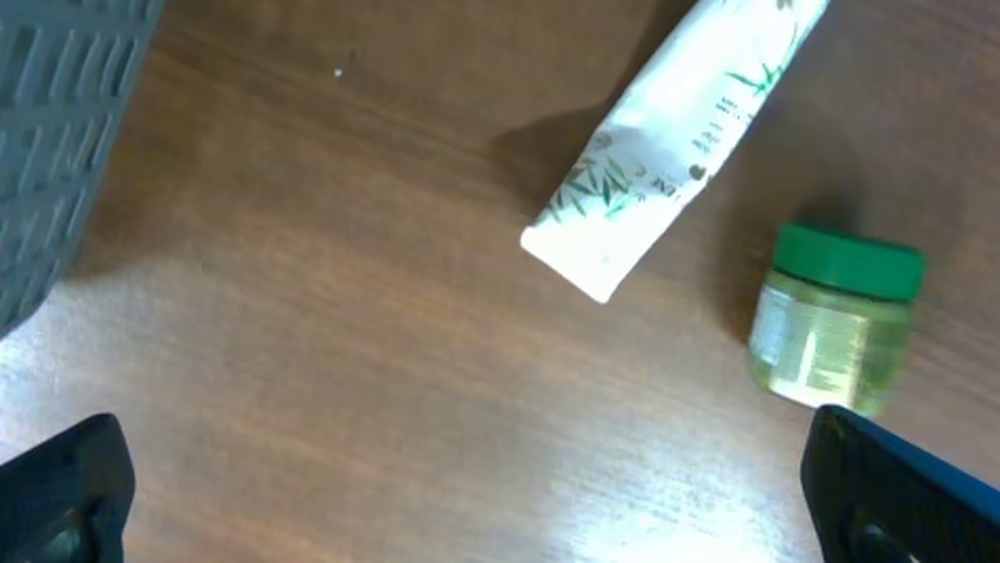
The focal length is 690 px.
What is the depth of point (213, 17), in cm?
34.7
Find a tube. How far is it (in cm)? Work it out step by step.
Pixel: (669, 133)
Edge pixels: (652, 58), (745, 127)
Size in pixels = sqrt((745 - 652)^2 + (127 - 58)^2) = 116 px
Actual size: about 5.8 cm
Depth = focal length * actual size / size in pixels = 690 * 5.8 / 116 = 34.5 cm
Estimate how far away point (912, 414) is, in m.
0.392
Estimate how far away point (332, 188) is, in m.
0.362
